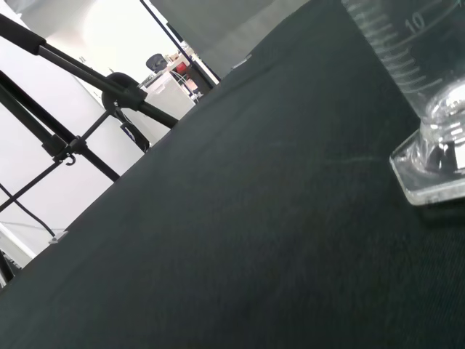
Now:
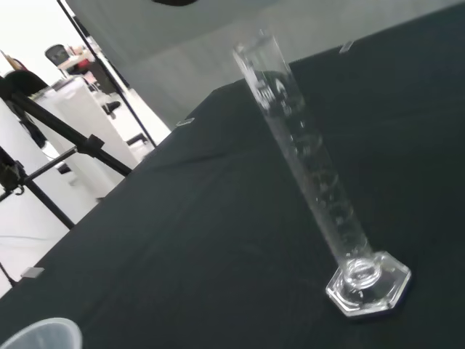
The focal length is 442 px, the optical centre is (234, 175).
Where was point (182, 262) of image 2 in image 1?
[191, 189]
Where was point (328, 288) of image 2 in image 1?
[393, 157]
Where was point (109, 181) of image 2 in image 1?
hidden
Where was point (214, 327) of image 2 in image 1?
[202, 261]
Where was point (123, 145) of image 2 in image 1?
hidden
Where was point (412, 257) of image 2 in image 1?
out of view
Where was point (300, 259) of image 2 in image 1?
[350, 137]
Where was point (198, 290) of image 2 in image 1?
[198, 216]
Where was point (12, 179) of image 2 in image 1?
[59, 147]
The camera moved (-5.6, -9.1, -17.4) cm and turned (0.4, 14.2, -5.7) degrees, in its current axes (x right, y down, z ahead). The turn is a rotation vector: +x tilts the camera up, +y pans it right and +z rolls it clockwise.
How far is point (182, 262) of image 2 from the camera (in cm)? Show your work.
In image 1: (191, 189)
Lens distortion: small
With the camera's turn undone = (191, 189) rotated by (-0.4, -14.2, 5.7) degrees = (74, 183)
Disparity in x = 74 - 182 = -108 px
Pixels from centre = 74 - 234 = -160 px
Depth = (focal length × move right - pixels from centre × move ahead) / disparity = (442 × (-5.6) - (-160) × (-17.4)) / (-108) = (-2475.2 - 2784) / (-108) = -5259.2 / (-108) = 48.7 cm
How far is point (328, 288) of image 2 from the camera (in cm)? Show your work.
In image 1: (393, 157)
Lens distortion: small
With the camera's turn undone = (393, 157) rotated by (-0.4, -14.2, 5.7) degrees = (278, 171)
Disparity in y = 171 - 288 = -117 px
Pixels from centre = 171 - 175 = -4 px
Depth = (focal length × move down - pixels from centre × move ahead) / disparity = (442 × (-9.1) - (-4) × (-17.4)) / (-117) = (-4022.2 - 69.6) / (-117) = -4091.8 / (-117) = 35.0 cm
